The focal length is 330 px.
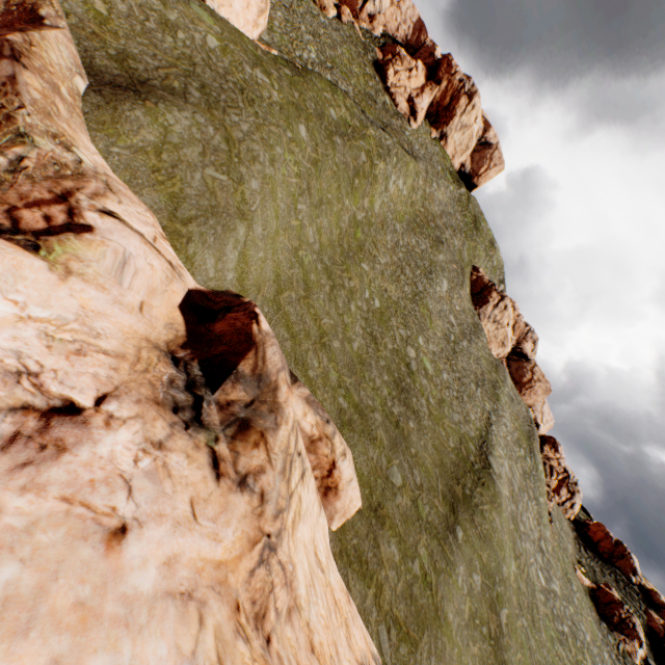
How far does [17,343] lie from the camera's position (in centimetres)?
687

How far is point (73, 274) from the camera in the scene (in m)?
8.72

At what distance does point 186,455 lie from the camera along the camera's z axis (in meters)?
8.79

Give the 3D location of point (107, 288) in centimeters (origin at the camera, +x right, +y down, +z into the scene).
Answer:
(-652, -128, 964)

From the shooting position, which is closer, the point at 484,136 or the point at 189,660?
the point at 189,660

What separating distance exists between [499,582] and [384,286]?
24.5 meters

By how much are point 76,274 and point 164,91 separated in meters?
11.1

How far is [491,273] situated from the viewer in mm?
73000

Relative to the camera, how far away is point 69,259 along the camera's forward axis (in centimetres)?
867

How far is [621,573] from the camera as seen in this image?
48406 mm

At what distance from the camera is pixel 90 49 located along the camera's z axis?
44.0 ft

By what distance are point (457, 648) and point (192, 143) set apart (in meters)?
27.7

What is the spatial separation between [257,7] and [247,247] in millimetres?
22404

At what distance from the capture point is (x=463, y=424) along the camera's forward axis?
32.2 m

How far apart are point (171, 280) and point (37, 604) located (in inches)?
370

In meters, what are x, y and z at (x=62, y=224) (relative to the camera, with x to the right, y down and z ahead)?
(-7.20, -2.87, 8.88)

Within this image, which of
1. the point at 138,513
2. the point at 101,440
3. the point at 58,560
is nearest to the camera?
the point at 58,560

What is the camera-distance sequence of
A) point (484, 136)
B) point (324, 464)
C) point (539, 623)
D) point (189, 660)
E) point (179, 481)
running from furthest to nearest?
point (484, 136) > point (539, 623) > point (324, 464) > point (179, 481) > point (189, 660)

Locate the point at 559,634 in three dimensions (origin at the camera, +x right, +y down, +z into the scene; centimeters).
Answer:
(1956, 2600, 2864)

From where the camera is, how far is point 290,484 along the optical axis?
36.2 ft

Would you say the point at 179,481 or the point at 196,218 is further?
the point at 196,218

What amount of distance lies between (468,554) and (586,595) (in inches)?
1309
